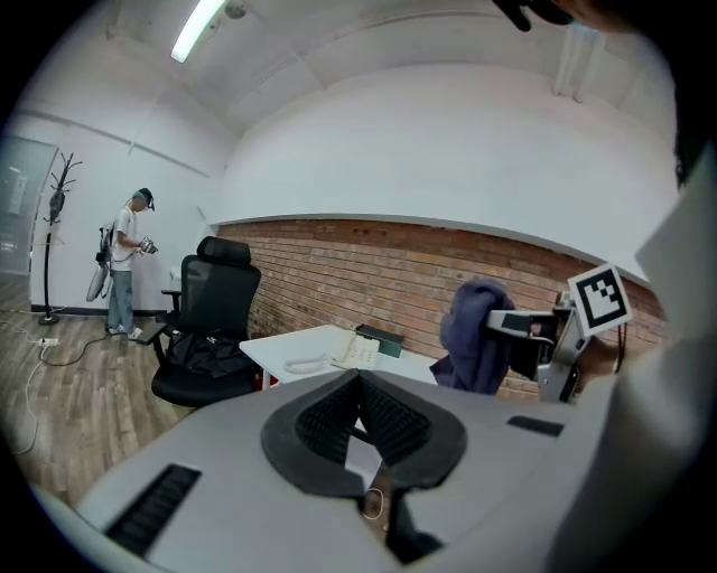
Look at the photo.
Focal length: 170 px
ok so the spot at pixel 307,155 and the spot at pixel 394,256, which one is further away from the camera in this shot
The spot at pixel 307,155
Which is the more faraway one, the spot at pixel 509,228 or the spot at pixel 415,191?
The spot at pixel 415,191
Which is at less depth: the spot at pixel 317,216 or the spot at pixel 418,144?
The spot at pixel 418,144
If I'm looking through this camera, how far away is the spot at pixel 233,298? No need to be exact.
0.96 m
